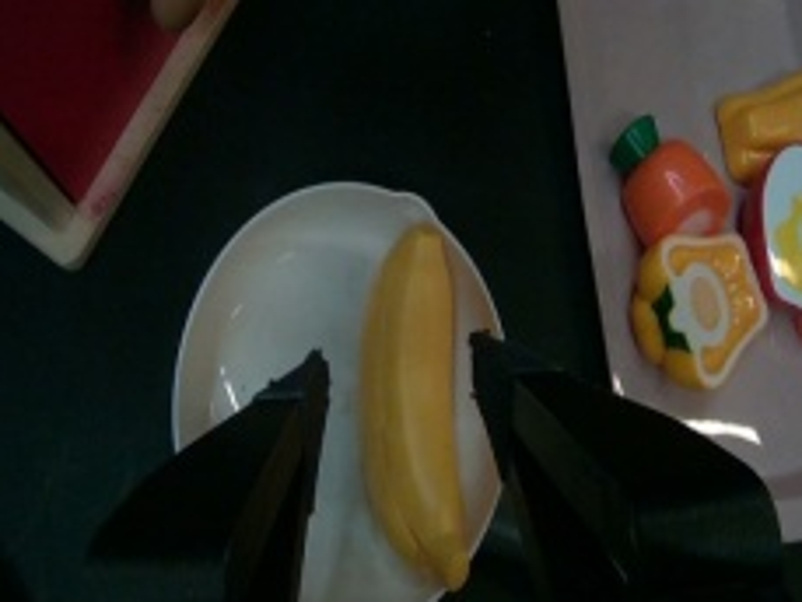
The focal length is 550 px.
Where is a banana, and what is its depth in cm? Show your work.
Location: (429, 390)
Endpoints: (363, 412), (454, 406)
Span in pixels = sqrt((454 - 363)^2 + (412 - 406)^2) = 91 px
Physical span ≈ 3.3 cm
Distance from the camera = focal length * physical span / span in pixels = 550 * 3.3 / 91 = 19.9 cm
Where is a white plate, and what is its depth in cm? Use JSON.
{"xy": [250, 355], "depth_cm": 21.5}
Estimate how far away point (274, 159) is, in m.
0.243
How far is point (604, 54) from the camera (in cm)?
27.9
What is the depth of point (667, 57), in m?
0.285
